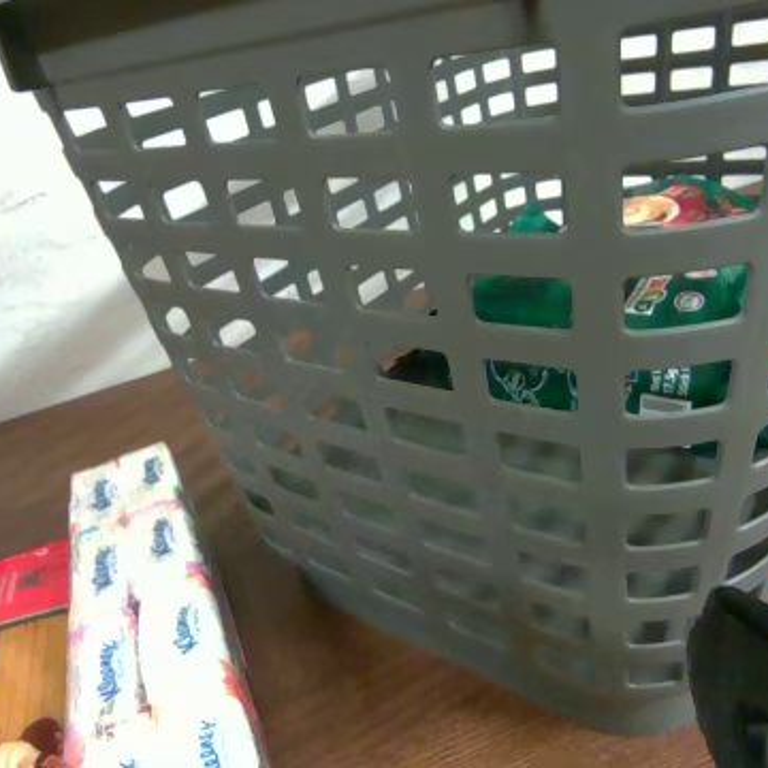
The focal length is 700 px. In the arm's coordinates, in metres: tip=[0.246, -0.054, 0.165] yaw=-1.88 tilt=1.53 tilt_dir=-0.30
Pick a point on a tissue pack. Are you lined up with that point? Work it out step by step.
Tissue pack: at (154, 638)
Spot straight below the gripper: below the image
Offset right in the image ≈ -0.096 m
Offset up in the image ≈ 0.108 m
Image right, in the arm's axes = (cos(yaw), sin(yaw)) = (cos(-1.88), sin(-1.88)) = (-0.304, -0.953)
Image up, in the arm's axes = (-sin(yaw), cos(yaw)) = (0.953, -0.304)
Move = offset right × image right + offset up × image up = -0.096 × (-0.304, -0.953) + 0.108 × (0.953, -0.304) = (0.132, 0.059) m
Target = tip + move = (0.246, -0.054) + (0.132, 0.059) = (0.378, 0.005) m
Distance to move = √(0.132² + 0.059²) = 0.145 m
Lined up (within 0.02 m)? 0.145 ≥ 0.02, so no
